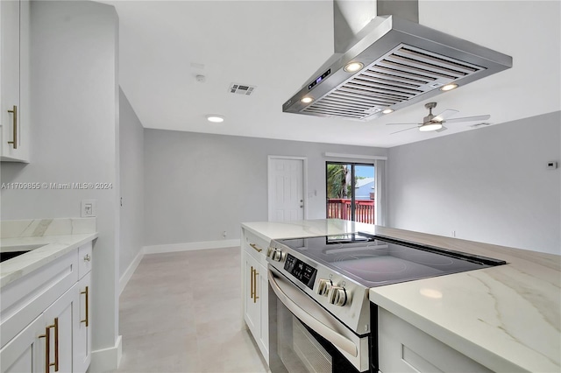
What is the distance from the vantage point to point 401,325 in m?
0.61

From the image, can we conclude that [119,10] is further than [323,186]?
No

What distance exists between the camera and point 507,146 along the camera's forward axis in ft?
13.9

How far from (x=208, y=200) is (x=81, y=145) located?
3.48 m

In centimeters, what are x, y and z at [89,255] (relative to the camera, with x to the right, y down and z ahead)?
(-120, 43, 155)

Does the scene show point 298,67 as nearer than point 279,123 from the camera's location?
Yes

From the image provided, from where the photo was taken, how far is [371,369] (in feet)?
2.28

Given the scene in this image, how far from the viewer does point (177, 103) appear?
3.34 metres

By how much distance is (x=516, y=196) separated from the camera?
13.5 ft

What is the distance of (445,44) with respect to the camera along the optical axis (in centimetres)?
86

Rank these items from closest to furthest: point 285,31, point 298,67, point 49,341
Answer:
point 49,341 → point 285,31 → point 298,67

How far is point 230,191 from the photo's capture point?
520 centimetres

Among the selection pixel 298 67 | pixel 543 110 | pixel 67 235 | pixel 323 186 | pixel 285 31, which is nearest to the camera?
pixel 67 235

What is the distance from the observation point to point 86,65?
161 cm

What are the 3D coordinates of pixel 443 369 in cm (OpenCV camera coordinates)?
(35, 39, 52)

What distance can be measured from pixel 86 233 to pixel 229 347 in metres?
1.30

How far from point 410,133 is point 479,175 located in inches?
57.7

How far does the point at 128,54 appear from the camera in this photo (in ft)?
7.06

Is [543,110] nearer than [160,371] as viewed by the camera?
No

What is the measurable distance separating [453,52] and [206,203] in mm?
4719

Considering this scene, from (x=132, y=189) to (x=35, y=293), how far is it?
9.26ft

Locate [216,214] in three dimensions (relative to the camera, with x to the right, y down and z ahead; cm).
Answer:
(-131, 59, 508)

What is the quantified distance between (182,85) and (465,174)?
532 centimetres
